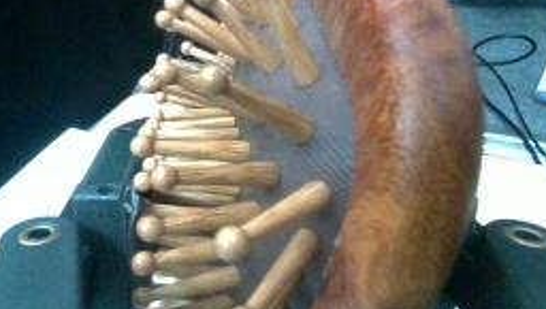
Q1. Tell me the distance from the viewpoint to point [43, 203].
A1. roughly 39.6 cm

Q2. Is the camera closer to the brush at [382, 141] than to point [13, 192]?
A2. yes

